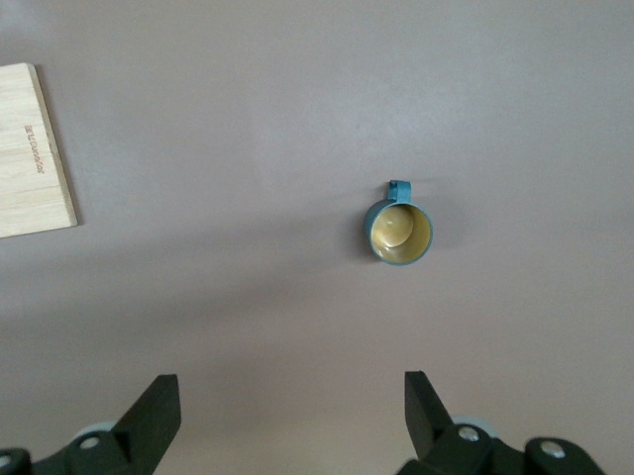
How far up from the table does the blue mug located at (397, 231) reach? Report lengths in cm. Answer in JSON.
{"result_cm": 6.6}

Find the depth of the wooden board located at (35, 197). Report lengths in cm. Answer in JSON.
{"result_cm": 56.8}

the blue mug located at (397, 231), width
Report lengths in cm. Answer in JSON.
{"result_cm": 9.4}

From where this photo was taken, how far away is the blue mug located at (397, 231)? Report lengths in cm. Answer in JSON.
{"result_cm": 58.1}

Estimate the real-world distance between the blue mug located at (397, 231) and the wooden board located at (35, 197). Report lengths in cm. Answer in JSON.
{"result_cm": 54.6}

